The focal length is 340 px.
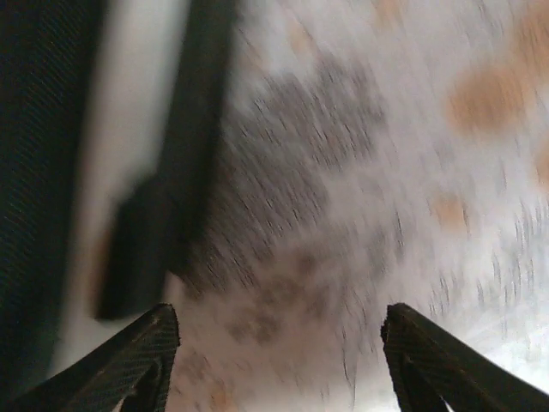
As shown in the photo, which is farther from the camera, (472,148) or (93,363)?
(472,148)

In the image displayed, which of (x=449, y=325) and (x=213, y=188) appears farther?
(x=213, y=188)

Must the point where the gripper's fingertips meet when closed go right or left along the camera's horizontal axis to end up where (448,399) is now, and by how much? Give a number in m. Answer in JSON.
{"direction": "right", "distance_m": 0.032}

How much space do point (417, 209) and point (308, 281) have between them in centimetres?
6.0

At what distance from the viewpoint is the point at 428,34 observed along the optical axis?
154 millimetres

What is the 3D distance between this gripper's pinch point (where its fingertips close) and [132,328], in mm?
40

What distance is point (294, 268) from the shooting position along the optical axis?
6.48 inches

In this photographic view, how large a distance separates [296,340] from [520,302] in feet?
0.310

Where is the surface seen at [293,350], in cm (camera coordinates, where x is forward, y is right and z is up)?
(15.9, 0.9, -6.9)

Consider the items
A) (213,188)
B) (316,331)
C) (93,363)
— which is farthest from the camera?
(213,188)

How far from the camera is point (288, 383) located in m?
0.158

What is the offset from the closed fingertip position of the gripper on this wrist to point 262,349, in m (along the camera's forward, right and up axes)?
(0.070, -0.008, -0.039)

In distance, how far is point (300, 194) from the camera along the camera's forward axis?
168 mm

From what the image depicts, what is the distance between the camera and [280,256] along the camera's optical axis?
0.168 metres

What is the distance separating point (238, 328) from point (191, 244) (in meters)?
0.053

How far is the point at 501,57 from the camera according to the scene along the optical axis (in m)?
0.142

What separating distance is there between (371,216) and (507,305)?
0.063 meters

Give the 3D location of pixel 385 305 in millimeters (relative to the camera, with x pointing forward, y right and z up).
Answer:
(147, 49, -44)

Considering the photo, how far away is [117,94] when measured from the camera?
214mm

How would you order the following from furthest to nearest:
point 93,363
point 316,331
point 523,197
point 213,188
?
point 213,188
point 316,331
point 523,197
point 93,363

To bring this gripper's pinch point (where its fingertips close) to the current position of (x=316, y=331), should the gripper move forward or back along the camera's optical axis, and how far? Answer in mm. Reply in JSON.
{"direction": "forward", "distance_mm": 61}

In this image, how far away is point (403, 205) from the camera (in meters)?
0.149

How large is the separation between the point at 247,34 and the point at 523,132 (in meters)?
0.147

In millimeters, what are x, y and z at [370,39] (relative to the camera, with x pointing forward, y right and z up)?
(164, 47, 82)

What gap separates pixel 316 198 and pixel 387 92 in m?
0.060

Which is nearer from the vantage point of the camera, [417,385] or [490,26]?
[417,385]

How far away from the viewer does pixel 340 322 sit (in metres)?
0.153
